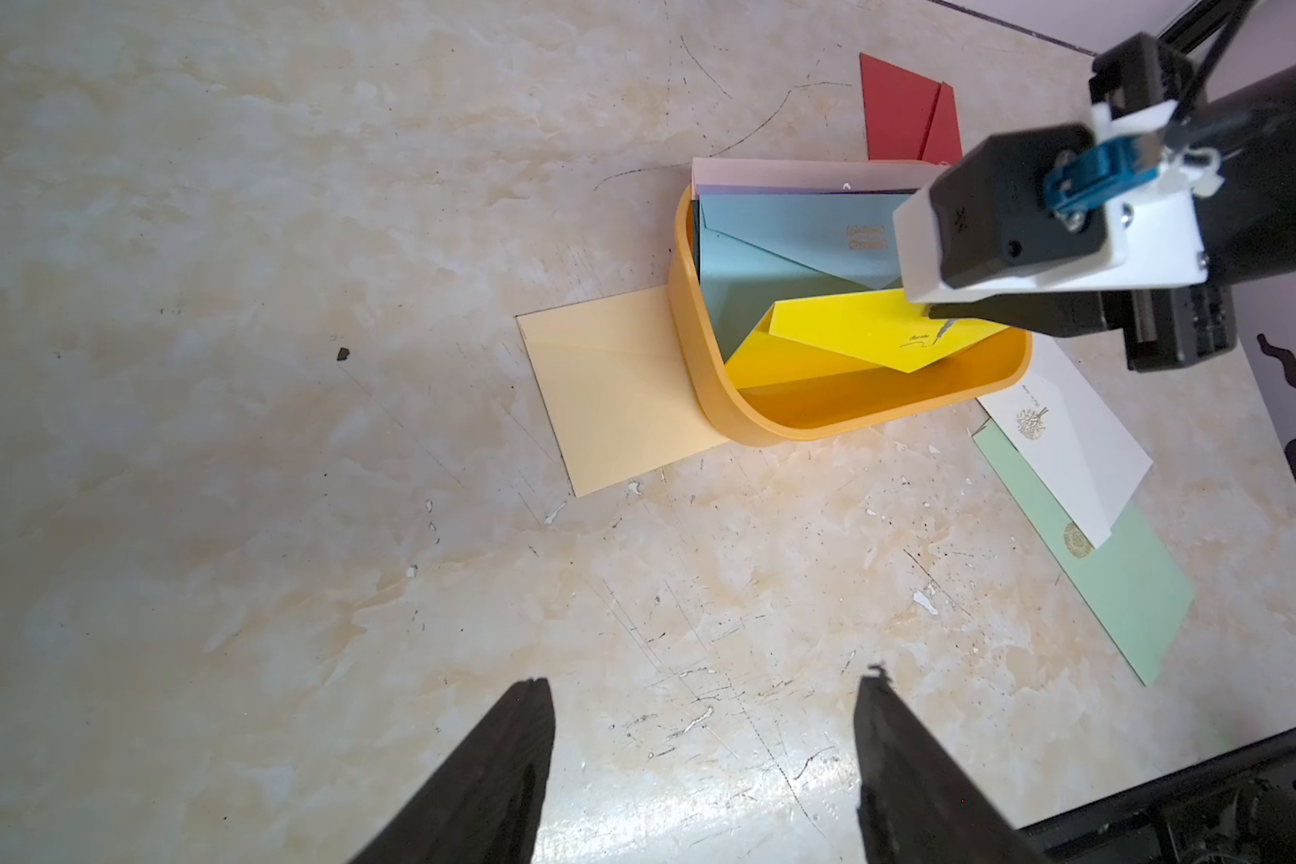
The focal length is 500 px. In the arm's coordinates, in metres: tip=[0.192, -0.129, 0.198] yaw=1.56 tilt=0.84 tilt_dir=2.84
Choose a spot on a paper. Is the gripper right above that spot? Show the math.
Paper: at (605, 351)
Spot straight below the gripper: (583, 644)
Gap right in the image ≈ 0.003 m
Gap up in the image ≈ 0.162 m
Image right, in the arm's axes = (cos(yaw), sin(yaw)) = (cos(1.56), sin(1.56)) = (0.011, 1.000)
Image up, in the arm's axes = (-sin(yaw), cos(yaw)) = (-1.000, 0.011)
Move = gap right × image right + gap up × image up = 0.003 × (0.011, 1.000) + 0.162 × (-1.000, 0.011) = (-0.162, 0.005) m
Goal = tip + move = (0.192, -0.129) + (-0.162, 0.005) = (0.030, -0.124) m
Length of the move = √((-0.162)² + 0.005²) = 0.162 m
Lined up (within 0.02 m)? 0.162 ≥ 0.02, so no
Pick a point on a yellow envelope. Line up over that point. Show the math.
Yellow envelope: at (837, 332)
Spot straight below the gripper: (583, 644)
Gap right in the image ≈ 0.106 m
Gap up in the image ≈ 0.140 m
Image right, in the arm's axes = (cos(yaw), sin(yaw)) = (cos(1.56), sin(1.56)) = (0.011, 1.000)
Image up, in the arm's axes = (-sin(yaw), cos(yaw)) = (-1.000, 0.011)
Move = gap right × image right + gap up × image up = 0.106 × (0.011, 1.000) + 0.140 × (-1.000, 0.011) = (-0.139, 0.108) m
Goal = tip + move = (0.192, -0.129) + (-0.139, 0.108) = (0.053, -0.021) m
Length of the move = √((-0.139)² + 0.108²) = 0.176 m
Lined up before moving (within 0.02 m)? 0.176 ≥ 0.02, so no
